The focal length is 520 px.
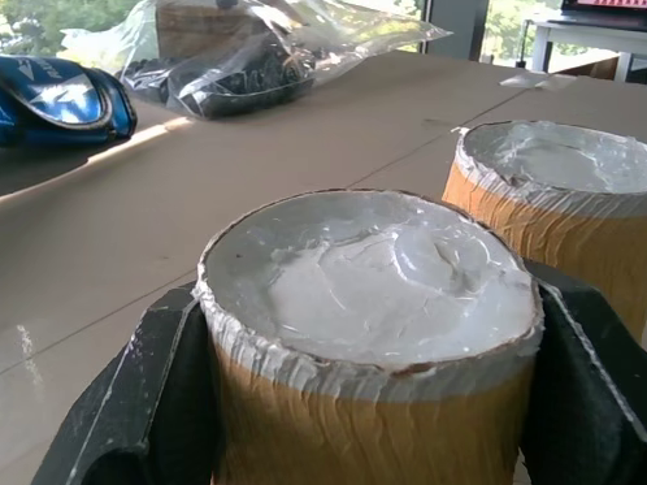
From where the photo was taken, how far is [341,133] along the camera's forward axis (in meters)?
0.394

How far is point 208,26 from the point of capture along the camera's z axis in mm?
472

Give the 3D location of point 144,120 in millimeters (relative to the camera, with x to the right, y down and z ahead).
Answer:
(-143, -98, 408)

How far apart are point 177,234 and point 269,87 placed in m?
0.232

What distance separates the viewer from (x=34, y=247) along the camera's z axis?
232 millimetres

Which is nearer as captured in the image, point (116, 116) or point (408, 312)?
point (408, 312)

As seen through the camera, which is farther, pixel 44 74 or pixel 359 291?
pixel 44 74

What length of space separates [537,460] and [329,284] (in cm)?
4.1

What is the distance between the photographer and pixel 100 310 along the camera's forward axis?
7.63 inches

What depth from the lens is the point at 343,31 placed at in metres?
0.563

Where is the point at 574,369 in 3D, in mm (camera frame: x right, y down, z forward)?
(33, 17, 68)

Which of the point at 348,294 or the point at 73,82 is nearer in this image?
the point at 348,294

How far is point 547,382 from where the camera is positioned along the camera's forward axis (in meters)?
0.075

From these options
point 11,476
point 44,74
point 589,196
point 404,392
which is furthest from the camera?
point 44,74

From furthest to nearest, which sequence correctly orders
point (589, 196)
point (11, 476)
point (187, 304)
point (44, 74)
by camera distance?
point (44, 74)
point (11, 476)
point (589, 196)
point (187, 304)

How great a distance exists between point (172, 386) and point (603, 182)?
0.327 feet

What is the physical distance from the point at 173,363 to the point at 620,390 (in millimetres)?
56

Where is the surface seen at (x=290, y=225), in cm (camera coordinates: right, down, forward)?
(-0.6, -0.3, 9.7)

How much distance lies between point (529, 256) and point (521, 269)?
0.032m

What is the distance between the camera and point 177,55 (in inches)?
18.93

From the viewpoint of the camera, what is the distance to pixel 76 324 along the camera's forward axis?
18.6 centimetres

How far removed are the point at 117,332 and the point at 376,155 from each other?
22.1 centimetres

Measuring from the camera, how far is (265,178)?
31.3cm
